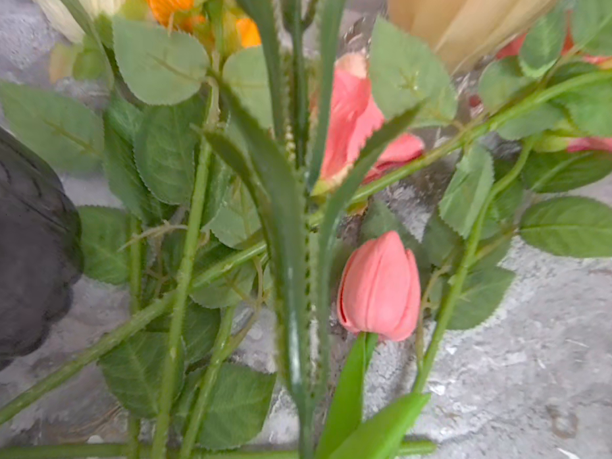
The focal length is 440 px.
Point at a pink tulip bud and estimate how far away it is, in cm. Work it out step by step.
Pixel: (378, 295)
Edge pixels: (373, 332), (392, 231)
Apparent size = √((392 - 373)² + (332 - 231)²) = 103 px
Real size ≈ 4.2 cm
Distance from the camera = focal length × real size / apparent size = 440 × 4.2 / 103 = 17.9 cm
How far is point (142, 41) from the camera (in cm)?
18.3
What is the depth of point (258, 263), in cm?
19.1
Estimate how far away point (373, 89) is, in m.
0.18
